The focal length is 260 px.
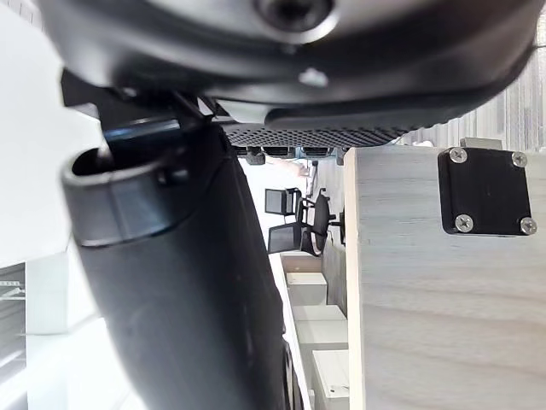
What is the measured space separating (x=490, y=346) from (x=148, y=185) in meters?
0.13

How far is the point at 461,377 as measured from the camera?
9.5 cm

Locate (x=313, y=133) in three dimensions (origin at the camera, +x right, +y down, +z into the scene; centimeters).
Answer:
(1.1, -2.4, 8.1)

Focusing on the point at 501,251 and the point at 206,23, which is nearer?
the point at 206,23

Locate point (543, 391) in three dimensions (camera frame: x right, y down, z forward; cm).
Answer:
(10.1, 6.9, 9.2)

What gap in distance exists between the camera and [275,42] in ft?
0.14

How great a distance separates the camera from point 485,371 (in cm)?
9.4

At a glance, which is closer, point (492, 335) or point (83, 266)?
point (83, 266)

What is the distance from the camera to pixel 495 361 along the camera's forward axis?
3.70 inches

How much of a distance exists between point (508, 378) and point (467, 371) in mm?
16

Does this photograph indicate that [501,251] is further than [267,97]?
Yes

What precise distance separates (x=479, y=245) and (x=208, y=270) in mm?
103

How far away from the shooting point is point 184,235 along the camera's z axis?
49 mm

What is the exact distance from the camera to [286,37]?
41mm

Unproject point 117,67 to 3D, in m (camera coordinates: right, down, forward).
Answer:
(-0.027, -0.024, 0.044)

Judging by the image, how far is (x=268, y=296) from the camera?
0.07m

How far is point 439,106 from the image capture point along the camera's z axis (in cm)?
5.2

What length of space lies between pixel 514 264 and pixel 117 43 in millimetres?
138

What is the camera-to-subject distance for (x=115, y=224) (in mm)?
46

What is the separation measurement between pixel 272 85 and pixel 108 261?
0.05m

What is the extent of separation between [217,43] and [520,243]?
0.13 metres
